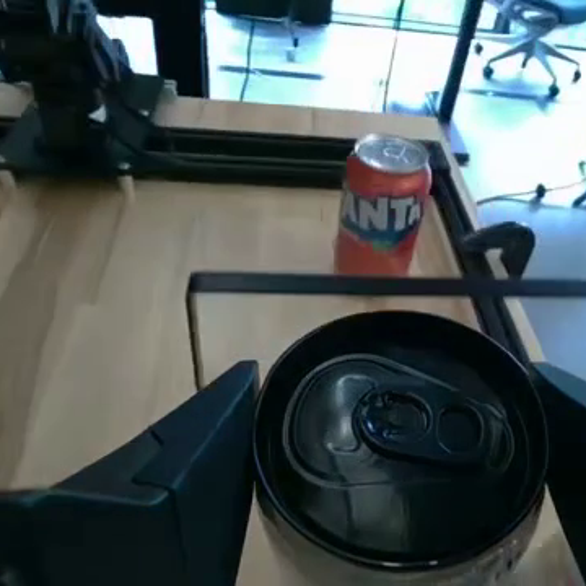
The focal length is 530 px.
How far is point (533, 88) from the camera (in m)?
3.141
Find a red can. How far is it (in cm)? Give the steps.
Position in the image: (388, 161)
Edges: (343, 201), (422, 212)
Span in the image = sqrt((422 - 343)**2 + (212 - 201)**2) = 80 px
Physical span ~ 5.9 cm
Distance from the camera = focal length * physical span / span in the image = 530 * 5.9 / 80 = 39.1 cm
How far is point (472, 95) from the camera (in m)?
2.957
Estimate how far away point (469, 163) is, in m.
2.410
